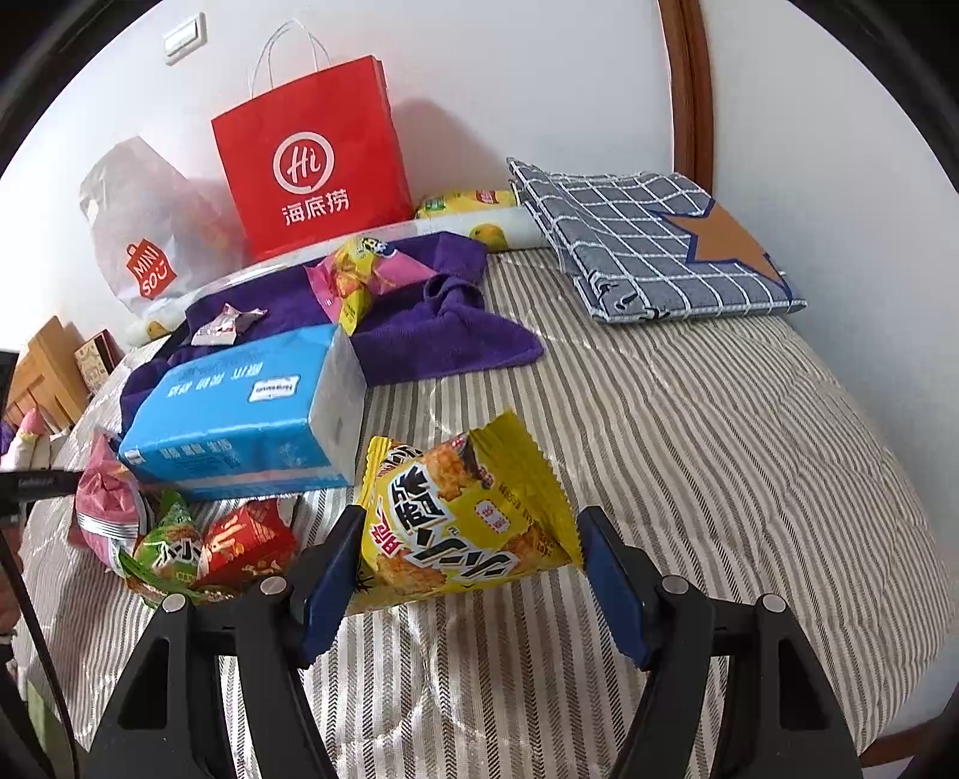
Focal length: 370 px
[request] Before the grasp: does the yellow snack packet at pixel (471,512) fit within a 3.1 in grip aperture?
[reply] yes
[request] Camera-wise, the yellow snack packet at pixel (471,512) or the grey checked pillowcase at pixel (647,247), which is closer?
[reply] the yellow snack packet
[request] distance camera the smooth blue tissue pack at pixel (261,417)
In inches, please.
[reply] around 5.9 in
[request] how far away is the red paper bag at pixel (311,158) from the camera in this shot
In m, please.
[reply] around 0.334 m
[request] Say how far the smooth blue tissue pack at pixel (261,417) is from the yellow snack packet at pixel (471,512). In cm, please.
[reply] around 11.7 cm
